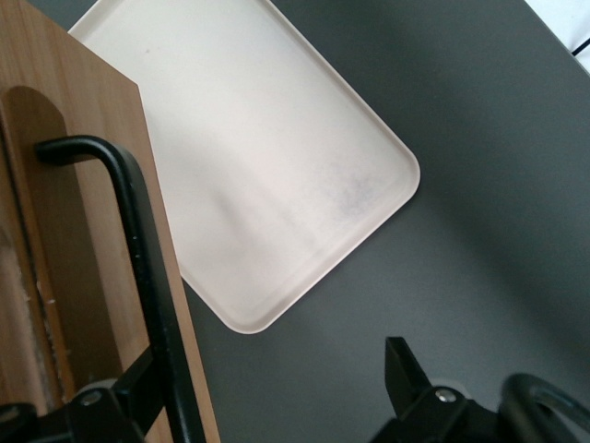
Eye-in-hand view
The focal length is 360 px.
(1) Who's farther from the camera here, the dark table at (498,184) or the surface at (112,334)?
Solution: the dark table at (498,184)
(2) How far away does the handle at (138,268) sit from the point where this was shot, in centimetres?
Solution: 12.2 cm
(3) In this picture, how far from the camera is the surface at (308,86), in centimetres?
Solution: 37.7 cm
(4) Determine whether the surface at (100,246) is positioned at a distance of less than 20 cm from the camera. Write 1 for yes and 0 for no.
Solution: 1
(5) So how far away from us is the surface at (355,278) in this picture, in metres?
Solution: 0.383 m
